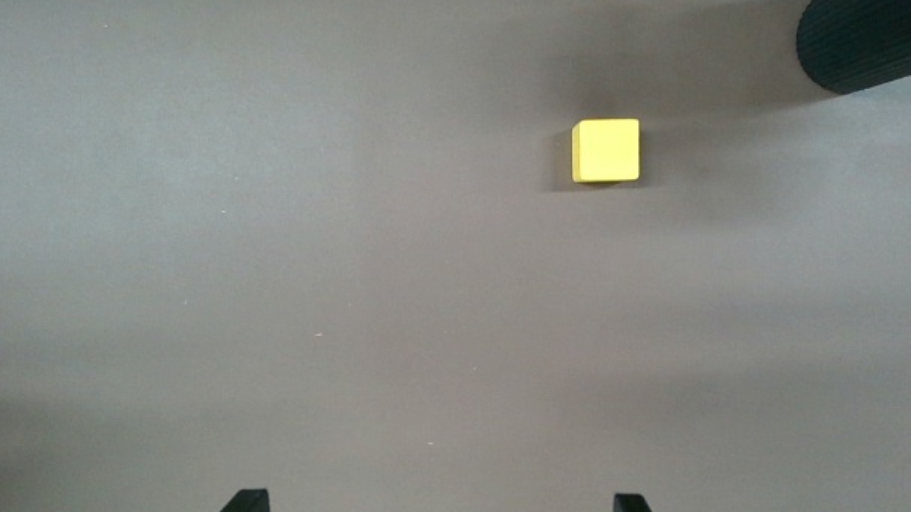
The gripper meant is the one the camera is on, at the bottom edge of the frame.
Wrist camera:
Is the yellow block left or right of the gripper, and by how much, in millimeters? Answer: right: 112 millimetres
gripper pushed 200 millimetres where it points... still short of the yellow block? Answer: yes
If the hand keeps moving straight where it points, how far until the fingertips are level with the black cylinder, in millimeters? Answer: 257 millimetres
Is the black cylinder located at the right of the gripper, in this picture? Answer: yes
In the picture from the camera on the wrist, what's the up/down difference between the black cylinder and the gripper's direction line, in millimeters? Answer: up: 219 millimetres
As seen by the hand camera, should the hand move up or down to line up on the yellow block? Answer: up
